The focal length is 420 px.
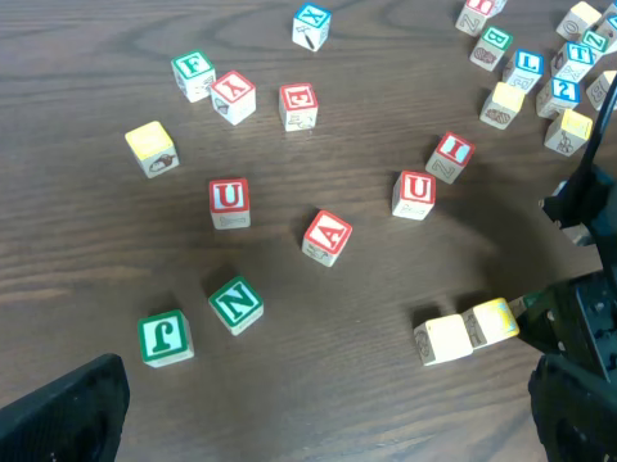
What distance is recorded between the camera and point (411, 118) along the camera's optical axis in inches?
16.82

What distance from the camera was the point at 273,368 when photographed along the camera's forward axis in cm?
31.5

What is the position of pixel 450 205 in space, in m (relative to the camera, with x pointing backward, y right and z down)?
(-0.388, 0.134, -0.024)

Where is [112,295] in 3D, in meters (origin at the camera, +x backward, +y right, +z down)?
(-0.327, -0.150, 0.050)

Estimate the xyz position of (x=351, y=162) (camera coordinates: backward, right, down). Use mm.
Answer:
(-398, 41, -66)

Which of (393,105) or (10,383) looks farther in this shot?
(393,105)

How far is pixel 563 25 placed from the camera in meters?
0.498

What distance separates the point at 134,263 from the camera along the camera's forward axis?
339 mm

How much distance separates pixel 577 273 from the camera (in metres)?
0.371

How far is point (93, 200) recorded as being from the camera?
0.357 metres

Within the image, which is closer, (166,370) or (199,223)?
(166,370)

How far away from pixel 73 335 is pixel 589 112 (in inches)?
21.78

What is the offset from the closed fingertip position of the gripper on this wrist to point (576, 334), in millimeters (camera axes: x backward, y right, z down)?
(-150, 160, 29)

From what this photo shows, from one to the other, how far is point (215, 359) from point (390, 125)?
10.87 inches

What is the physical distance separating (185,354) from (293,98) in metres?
0.238

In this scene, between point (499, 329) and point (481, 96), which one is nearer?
point (499, 329)

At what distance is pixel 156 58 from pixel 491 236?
14.72 inches

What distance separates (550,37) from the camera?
19.84 inches

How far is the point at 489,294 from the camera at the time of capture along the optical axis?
13.97 inches

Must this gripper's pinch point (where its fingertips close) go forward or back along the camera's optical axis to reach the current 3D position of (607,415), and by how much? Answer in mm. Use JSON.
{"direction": "back", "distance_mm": 25}

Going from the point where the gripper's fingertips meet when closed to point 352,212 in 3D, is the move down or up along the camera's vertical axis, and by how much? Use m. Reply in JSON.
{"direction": "up", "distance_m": 0.051}

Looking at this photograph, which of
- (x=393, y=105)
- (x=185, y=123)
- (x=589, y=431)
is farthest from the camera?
(x=393, y=105)

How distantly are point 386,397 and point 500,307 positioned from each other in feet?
0.369

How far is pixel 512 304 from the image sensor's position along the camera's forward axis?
344mm

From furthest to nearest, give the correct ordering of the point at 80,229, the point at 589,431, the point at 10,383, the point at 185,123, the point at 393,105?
the point at 393,105 > the point at 185,123 > the point at 80,229 > the point at 10,383 > the point at 589,431

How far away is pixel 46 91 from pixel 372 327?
368mm

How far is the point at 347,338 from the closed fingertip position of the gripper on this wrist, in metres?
0.241
